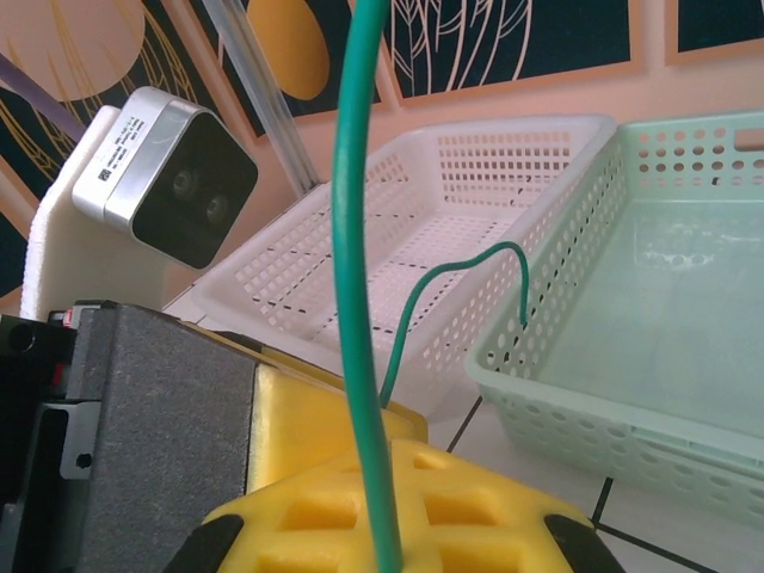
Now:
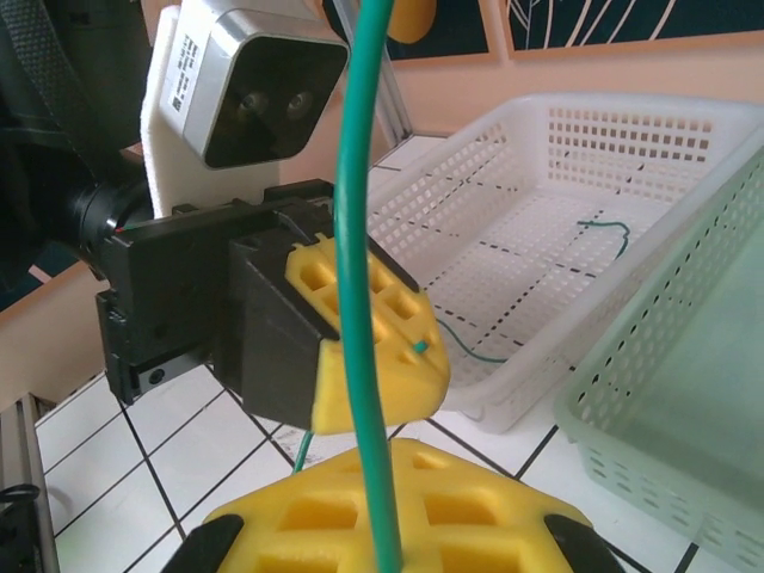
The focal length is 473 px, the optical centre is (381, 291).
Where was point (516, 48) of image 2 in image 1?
[404, 96]
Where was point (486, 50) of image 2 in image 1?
[378, 100]
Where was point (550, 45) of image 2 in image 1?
[433, 91]
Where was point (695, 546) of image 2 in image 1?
[610, 479]
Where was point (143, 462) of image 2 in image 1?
hidden
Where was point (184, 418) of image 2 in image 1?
hidden
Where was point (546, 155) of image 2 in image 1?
[440, 180]
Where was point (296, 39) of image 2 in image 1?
moved
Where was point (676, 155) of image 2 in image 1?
[546, 164]
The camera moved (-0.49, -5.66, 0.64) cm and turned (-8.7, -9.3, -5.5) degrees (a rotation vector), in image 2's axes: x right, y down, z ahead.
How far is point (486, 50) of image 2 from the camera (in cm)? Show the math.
Same point in image 1: (378, 100)
Lens distortion: small
Without the rotation = (378, 100) rotated by (8.7, 9.3, 5.5) degrees = (482, 11)
Parallax in y = 11 − 50 = -39 px
Pixels from centre = 11 − 291 = -280 px
Depth = (focal length × move down − pixels from centre × move ahead) / parallax = (473 × (-5.66) − (-280) × 0.64) / (-39) = (-2677.18 − (-179.2)) / (-39) = -2497.98 / (-39) = 64.1 cm
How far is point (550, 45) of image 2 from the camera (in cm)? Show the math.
Same point in image 1: (433, 91)
Lens distortion: small
Without the rotation = (433, 91) rotated by (8.7, 9.3, 5.5) degrees = (546, 1)
Parallax in y = 1 − 45 = -44 px
Pixels from centre = 1 − 291 = -290 px
Depth = (focal length × move down − pixels from centre × move ahead) / parallax = (473 × (-5.66) − (-290) × 0.64) / (-44) = (-2677.18 − (-185.6)) / (-44) = -2491.58 / (-44) = 56.6 cm
